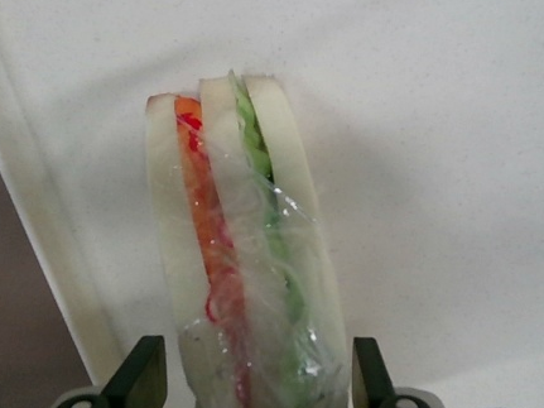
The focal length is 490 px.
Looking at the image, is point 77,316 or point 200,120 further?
point 77,316

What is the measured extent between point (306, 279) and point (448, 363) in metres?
0.099

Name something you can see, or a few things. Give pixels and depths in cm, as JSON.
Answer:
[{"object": "sandwich", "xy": [244, 307], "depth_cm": 14.1}]

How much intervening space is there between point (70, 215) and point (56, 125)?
0.118 ft

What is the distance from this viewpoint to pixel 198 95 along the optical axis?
7.07 inches

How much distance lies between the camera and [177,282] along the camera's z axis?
0.483 ft

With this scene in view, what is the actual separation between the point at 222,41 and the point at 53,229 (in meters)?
0.101

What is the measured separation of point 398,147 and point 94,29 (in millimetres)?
118

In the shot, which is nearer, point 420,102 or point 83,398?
point 83,398

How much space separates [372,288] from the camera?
197 millimetres

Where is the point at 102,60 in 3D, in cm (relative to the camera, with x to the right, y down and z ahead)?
(-6.1, -5.2, 18.0)

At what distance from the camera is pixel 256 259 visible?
0.467ft

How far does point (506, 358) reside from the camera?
0.201m

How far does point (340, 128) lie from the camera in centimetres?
17.9

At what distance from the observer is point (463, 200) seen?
18.3 cm

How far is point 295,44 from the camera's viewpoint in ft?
0.563

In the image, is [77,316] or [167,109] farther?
[77,316]

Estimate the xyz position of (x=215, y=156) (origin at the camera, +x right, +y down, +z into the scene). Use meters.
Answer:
(-0.017, -0.014, 0.147)
